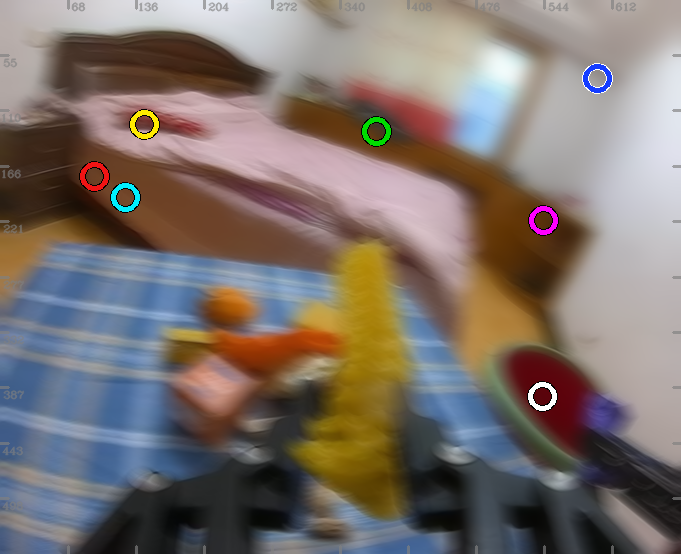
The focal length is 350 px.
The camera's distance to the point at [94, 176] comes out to 127 cm.
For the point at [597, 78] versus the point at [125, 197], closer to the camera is the point at [125, 197].
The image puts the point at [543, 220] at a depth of 243 cm.
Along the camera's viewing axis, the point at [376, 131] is 315 cm out.
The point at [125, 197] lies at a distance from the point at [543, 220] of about 282 cm.
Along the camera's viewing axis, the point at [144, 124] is 129 cm out.
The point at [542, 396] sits 49 cm from the camera.
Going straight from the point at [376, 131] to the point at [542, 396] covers 312 cm.
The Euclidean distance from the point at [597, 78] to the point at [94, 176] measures 415 cm.
